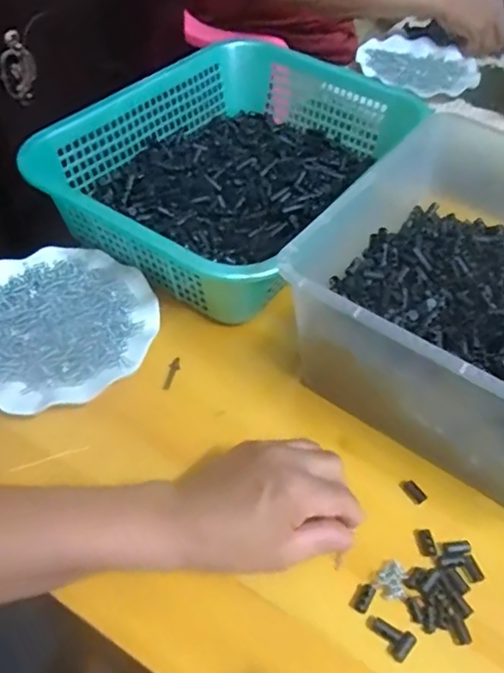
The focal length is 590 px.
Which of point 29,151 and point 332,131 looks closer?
point 29,151

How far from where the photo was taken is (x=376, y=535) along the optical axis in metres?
0.44

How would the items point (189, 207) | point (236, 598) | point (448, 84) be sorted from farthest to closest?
1. point (448, 84)
2. point (189, 207)
3. point (236, 598)

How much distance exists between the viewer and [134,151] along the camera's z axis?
67.8 centimetres

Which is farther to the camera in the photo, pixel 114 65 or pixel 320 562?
pixel 114 65

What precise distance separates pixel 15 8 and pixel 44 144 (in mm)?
249

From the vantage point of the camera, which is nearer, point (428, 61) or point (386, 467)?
point (386, 467)

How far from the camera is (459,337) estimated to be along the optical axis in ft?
1.67

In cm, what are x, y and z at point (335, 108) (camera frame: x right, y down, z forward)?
(10.6, -28.8, 73.8)

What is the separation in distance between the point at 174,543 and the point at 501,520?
255 millimetres

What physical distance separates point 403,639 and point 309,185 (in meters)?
0.45

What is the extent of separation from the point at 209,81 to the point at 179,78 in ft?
0.17

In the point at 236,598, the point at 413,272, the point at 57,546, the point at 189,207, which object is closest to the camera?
the point at 57,546

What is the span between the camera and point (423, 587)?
1.340 feet

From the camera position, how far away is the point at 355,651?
0.39m

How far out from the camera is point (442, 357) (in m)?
0.37

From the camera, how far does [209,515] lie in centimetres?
37.7

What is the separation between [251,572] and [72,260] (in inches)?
13.46

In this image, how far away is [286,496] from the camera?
376 mm

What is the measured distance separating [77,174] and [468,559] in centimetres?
51.6

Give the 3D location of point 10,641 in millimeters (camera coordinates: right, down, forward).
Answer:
(-180, 227, 445)

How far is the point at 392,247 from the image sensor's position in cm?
54.5

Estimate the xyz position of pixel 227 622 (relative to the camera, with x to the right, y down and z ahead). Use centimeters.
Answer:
(-1.7, 19.2, 39.6)
